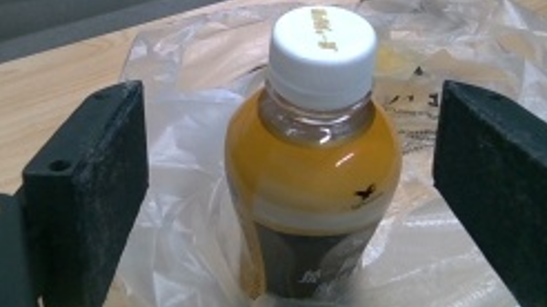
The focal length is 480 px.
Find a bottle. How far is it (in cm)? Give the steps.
Pixel: (310, 145)
Endpoints: (225, 152), (399, 152)
Size in the image = 399 − 225 = 174 px
True size ≈ 5.4 cm
Depth = focal length × true size / size in the image = 480 × 5.4 / 174 = 14.9 cm
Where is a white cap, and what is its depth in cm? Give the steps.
Pixel: (323, 43)
Endpoints: (270, 58), (374, 58)
Size in the image = 374 − 270 = 104 px
True size ≈ 2.9 cm
Depth = focal length × true size / size in the image = 480 × 2.9 / 104 = 13.4 cm
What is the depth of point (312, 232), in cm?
14.7
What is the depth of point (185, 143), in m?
0.213
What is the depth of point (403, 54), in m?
0.318
